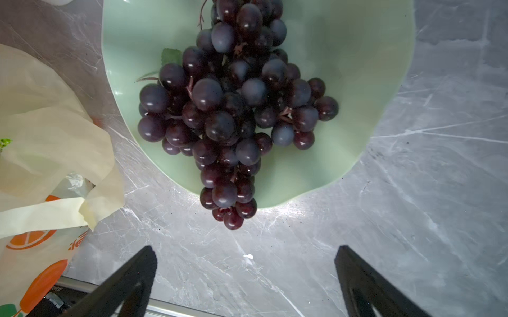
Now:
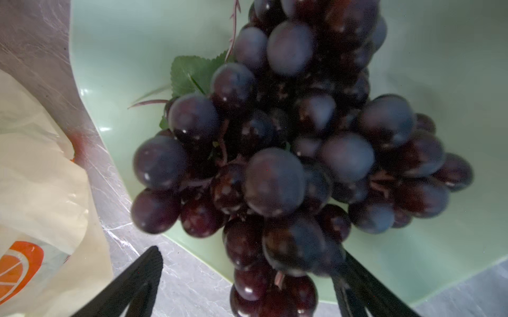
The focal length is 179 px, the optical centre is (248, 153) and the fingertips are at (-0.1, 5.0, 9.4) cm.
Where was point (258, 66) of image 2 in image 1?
[209, 49]
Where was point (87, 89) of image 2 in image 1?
[111, 70]
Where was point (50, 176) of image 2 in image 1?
[84, 135]
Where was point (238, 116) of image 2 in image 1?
[197, 75]
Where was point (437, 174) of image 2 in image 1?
[315, 106]
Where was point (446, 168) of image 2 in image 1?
[321, 103]
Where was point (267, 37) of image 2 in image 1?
[211, 32]
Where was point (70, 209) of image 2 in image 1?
[97, 157]
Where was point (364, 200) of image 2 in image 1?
[275, 124]
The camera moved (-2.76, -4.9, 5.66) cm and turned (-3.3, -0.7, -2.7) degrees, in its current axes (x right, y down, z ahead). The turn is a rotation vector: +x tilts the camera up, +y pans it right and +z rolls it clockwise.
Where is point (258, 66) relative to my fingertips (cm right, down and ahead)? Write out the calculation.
Same point in image 1: (209, 49)
Lens distortion: small
Without the rotation = (209, 49) rotated by (3.3, 0.7, 2.7) degrees = (215, 33)
Shift in x = 215 - 258 = -43 px
Pixels from centre = 215 - 248 = -33 px
Depth = (focal length * move right - pixels from centre * move ahead) / shift = (179 * (-2.76) - (-33) * 5.66) / (-43) = (-494.04 - (-186.78)) / (-43) = -307.26 / (-43) = 7.1 cm
Right of the camera ≈ 0.4 cm
Down from the camera ≈ -3.3 cm
From the fingertips = (right, down, depth) - fingertips = (0.4, -3.3, 7.1) - (-0.1, 5.0, 9.4) = (0.5, -8.3, -2.3) cm
Between the fingers? no
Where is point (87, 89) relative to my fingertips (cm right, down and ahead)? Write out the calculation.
Same point in image 1: (111, 70)
Lens distortion: small, but non-square pixels can throw off triangulation
Depth ≈ 9.2 cm
Right of the camera ≈ -8.3 cm
Down from the camera ≈ -3.1 cm
From the fingertips = (right, down, depth) - fingertips = (-8.3, -3.1, 9.2) - (-0.1, 5.0, 9.4) = (-8.2, -8.1, -0.2) cm
Between the fingers? no
